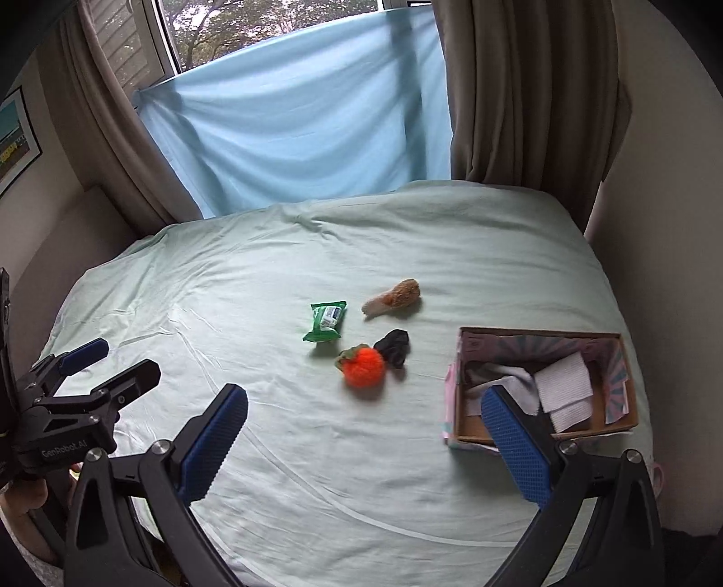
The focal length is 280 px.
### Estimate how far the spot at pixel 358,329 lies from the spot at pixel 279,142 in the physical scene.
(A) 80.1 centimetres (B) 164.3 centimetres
A

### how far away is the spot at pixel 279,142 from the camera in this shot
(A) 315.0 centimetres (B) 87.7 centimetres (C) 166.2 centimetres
B

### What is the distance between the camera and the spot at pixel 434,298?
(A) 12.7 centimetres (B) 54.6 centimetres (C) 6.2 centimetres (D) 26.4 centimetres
B

